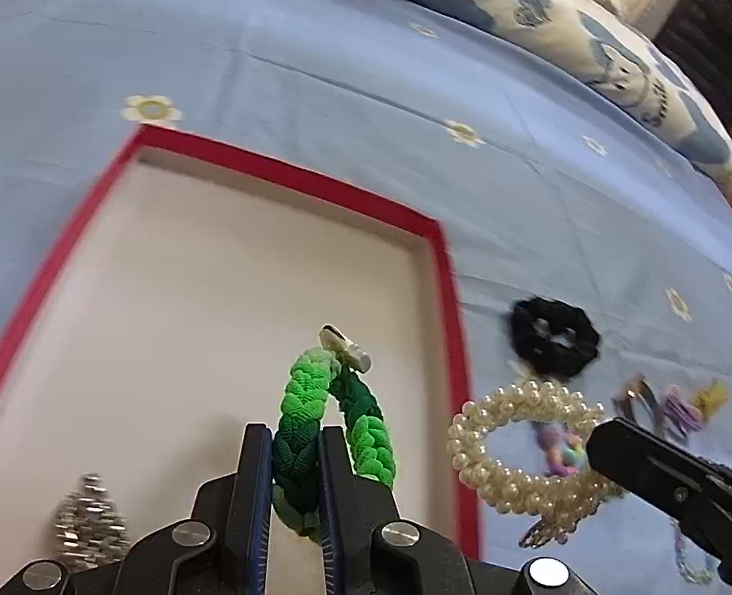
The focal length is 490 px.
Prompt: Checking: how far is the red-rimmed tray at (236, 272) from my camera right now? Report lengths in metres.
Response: I'd estimate 0.262 metres.

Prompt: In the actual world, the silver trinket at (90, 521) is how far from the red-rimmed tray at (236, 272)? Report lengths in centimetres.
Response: Approximately 15.6 centimetres.

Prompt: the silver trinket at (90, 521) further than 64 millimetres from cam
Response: yes

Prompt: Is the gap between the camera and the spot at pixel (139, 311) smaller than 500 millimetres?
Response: yes

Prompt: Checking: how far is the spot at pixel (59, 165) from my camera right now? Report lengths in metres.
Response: Depth: 0.254 metres.

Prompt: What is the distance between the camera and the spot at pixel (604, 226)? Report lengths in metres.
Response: Depth: 0.524 metres.

